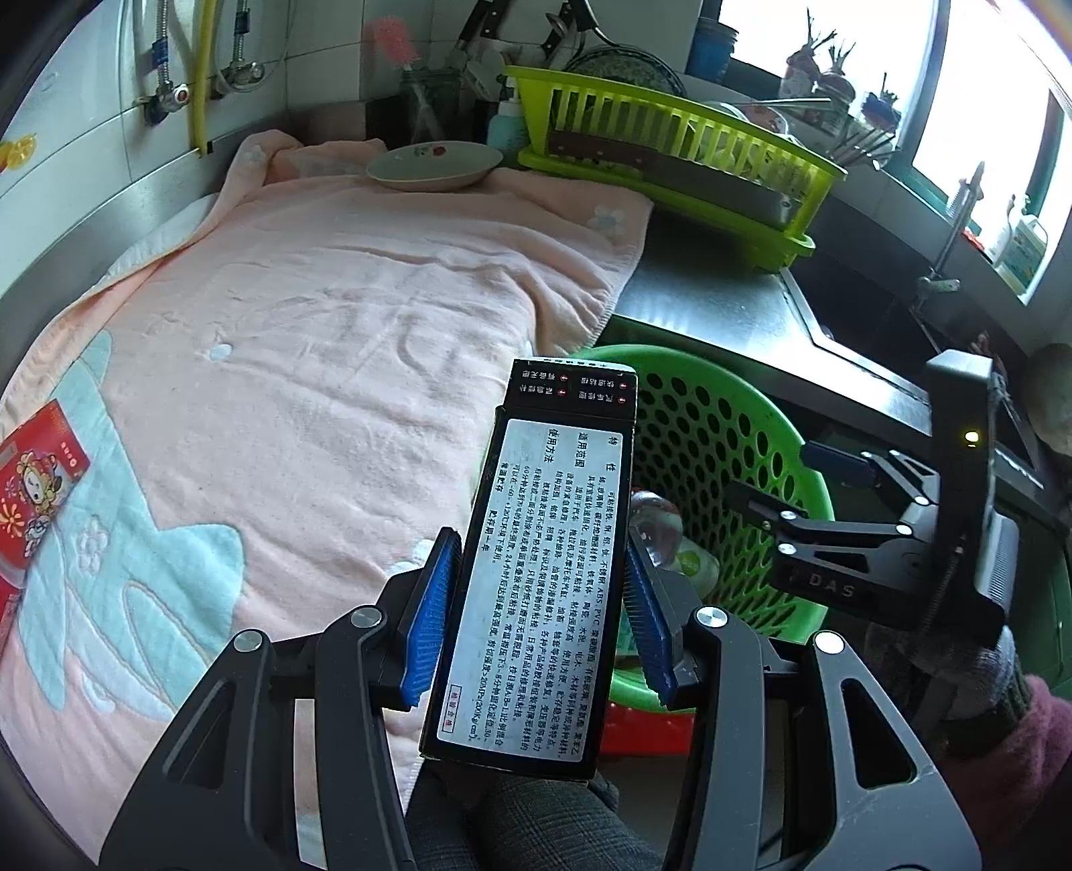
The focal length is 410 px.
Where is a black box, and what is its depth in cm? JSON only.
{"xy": [537, 570], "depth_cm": 9.9}
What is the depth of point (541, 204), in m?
0.411
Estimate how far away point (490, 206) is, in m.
0.393
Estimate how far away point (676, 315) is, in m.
0.337
